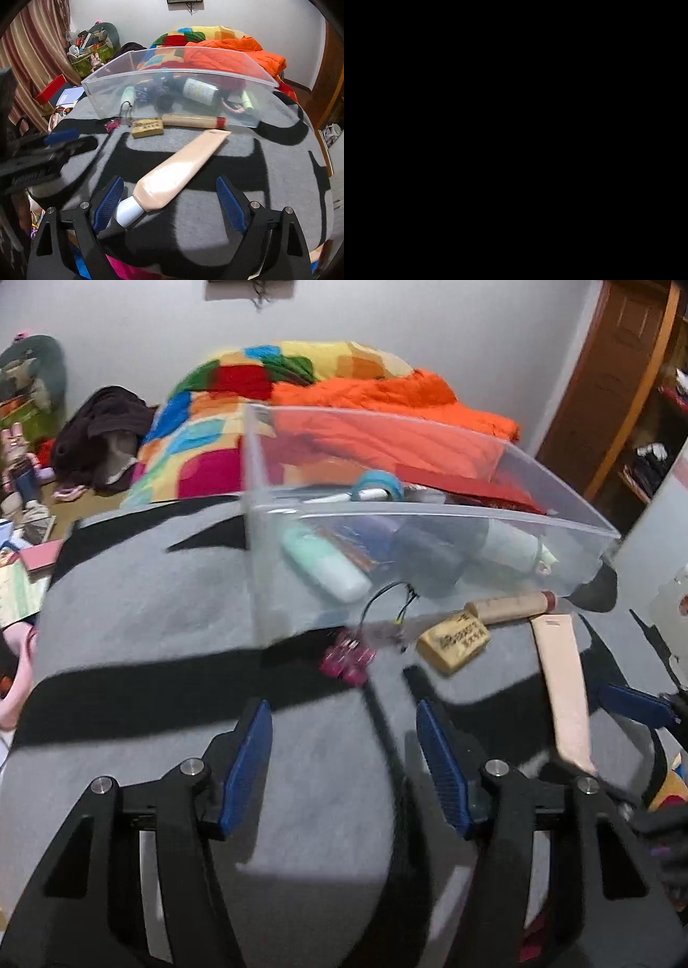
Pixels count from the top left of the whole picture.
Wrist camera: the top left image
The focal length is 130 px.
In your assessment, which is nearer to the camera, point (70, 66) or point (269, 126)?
point (269, 126)

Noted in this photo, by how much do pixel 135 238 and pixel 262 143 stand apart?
178 mm

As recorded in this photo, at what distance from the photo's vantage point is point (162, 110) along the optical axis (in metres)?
0.174

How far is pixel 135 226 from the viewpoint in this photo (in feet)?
0.319

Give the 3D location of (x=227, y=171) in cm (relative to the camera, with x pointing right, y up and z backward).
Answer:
(5.9, -2.9, -12.3)

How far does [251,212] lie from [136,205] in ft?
0.284

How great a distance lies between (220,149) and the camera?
142mm

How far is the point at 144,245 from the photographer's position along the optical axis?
86 millimetres

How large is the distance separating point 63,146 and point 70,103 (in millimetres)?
794

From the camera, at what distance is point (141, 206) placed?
0.331 feet

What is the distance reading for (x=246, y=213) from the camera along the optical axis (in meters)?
0.059

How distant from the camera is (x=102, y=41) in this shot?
1.220m

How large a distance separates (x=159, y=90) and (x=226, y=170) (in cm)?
11.7

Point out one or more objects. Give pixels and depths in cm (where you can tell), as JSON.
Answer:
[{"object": "glossy beige cosmetic tube", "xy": [183, 168], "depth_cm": 11.7}, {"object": "clear plastic bin", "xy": [151, 107]}]

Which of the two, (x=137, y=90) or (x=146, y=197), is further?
(x=137, y=90)

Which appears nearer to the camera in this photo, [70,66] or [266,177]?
[266,177]

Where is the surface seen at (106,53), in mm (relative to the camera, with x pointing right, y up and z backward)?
(-810, 1159, -1291)

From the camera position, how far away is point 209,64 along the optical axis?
23.8 centimetres
